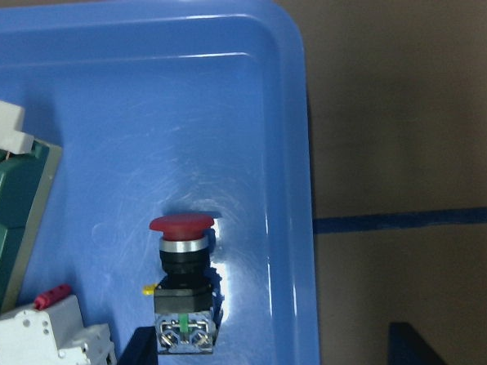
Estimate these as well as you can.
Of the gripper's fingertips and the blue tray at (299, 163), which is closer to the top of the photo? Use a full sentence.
The blue tray at (299, 163) is nearer the top of the photo than the gripper's fingertips.

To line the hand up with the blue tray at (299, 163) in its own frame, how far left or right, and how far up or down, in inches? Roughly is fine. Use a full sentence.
To line the gripper up with the blue tray at (299, 163) in its own frame, it should move 1 inch right and 3 inches up.

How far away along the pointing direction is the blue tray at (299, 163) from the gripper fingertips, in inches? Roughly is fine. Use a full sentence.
The forward offset of the blue tray at (299, 163) from the gripper's fingertips along the gripper's axis is 2 inches.

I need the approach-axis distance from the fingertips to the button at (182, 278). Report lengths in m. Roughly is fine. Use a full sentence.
Only counting the approach direction, the button at (182, 278) is forward of the fingertip plane by 0.05 metres.

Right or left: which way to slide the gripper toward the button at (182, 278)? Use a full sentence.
To grasp the button at (182, 278), the jaws have to slide left.

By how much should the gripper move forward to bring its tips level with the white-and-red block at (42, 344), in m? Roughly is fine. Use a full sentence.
Counting only the direction the gripper points, the white-and-red block at (42, 344) is ahead of the jaw tips by 0.04 metres.

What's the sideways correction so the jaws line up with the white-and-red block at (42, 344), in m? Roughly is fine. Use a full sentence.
To line the gripper up with the white-and-red block at (42, 344), it needs to move 0.12 metres left.

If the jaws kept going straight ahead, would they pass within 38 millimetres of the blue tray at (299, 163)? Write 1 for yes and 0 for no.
0

